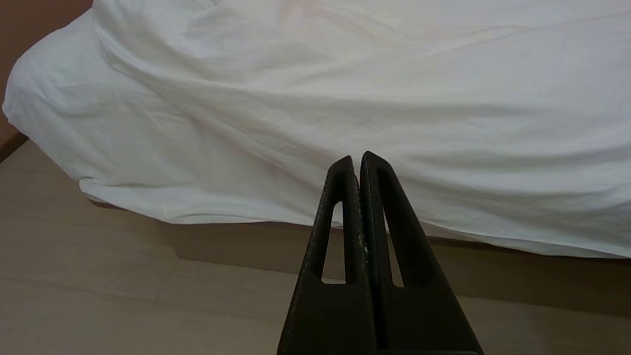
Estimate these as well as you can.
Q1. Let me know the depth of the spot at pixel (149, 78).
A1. 0.583 metres.

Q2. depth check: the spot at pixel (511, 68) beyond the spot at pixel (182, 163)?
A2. No.

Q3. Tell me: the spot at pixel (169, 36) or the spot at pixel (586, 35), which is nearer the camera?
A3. The spot at pixel (586, 35).

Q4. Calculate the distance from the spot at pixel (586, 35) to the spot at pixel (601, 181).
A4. 0.183 metres.

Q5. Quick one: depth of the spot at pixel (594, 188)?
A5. 0.422 metres.

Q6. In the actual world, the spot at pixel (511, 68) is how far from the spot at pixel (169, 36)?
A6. 0.453 metres.

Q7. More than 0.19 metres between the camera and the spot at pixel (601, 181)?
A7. Yes.

